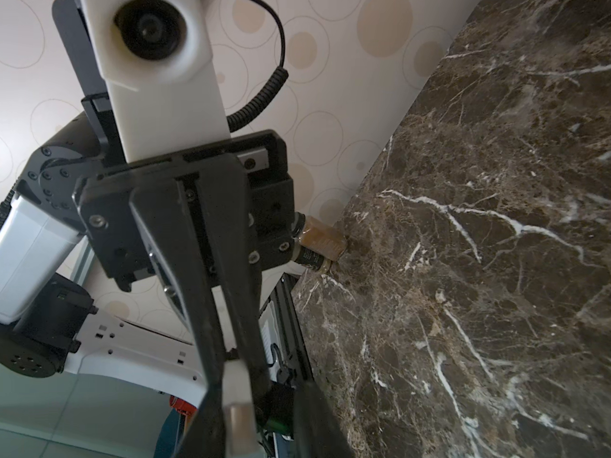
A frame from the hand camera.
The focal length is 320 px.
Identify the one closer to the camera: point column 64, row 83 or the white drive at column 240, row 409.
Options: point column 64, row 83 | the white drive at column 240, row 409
the white drive at column 240, row 409
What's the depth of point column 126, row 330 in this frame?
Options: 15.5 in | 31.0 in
15.5 in
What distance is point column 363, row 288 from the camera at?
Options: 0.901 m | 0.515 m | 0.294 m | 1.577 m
0.515 m
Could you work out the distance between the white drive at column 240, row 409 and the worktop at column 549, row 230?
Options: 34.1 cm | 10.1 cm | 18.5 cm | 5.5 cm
34.1 cm
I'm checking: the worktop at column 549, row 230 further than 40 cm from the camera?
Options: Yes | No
No
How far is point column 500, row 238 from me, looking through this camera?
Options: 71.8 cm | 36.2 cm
36.2 cm
